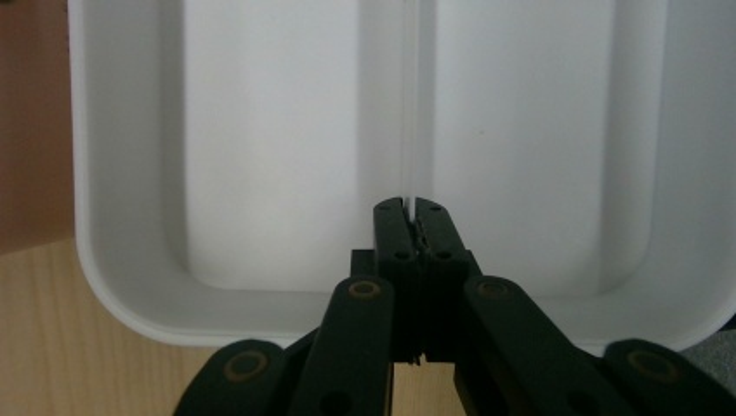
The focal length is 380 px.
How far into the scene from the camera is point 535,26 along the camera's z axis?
17.9 cm

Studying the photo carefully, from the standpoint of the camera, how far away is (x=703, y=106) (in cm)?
16.4

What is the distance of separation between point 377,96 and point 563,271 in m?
0.125

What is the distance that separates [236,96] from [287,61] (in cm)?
3.0

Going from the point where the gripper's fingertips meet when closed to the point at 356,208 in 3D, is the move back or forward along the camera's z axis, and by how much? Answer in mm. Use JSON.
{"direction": "forward", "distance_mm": 71}

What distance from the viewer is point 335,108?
18.3cm

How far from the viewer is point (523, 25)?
179 mm

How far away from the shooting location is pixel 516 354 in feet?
0.187

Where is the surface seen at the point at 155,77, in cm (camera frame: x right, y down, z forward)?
(-9.8, -6.1, 17.3)

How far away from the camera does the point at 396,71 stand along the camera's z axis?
0.181 metres

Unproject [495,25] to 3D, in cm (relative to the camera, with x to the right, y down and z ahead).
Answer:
(6.1, -8.8, 17.9)

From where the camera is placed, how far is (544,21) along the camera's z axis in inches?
7.04

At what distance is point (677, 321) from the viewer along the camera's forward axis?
0.499 feet

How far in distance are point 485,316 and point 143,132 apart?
0.542 feet

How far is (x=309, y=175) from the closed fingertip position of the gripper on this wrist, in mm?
84

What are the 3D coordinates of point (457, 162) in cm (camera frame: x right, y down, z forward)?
(4.3, -2.2, 18.1)

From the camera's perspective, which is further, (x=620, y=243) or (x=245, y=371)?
(x=620, y=243)

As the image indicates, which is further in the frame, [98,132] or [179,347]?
[179,347]

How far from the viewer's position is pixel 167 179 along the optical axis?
0.591 feet

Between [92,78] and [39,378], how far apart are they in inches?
7.23

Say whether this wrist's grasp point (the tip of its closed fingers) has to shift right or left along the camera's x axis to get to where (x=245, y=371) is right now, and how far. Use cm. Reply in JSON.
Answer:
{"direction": "left", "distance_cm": 2.8}

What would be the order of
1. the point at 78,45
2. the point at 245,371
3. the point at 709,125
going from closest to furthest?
the point at 245,371, the point at 78,45, the point at 709,125

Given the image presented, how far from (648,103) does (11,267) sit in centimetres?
33.8

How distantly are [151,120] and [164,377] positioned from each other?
0.139 metres

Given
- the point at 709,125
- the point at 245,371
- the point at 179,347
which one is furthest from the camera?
the point at 179,347

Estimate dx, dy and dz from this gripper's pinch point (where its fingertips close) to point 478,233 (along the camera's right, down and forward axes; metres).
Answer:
(0.044, 0.005, 0.070)
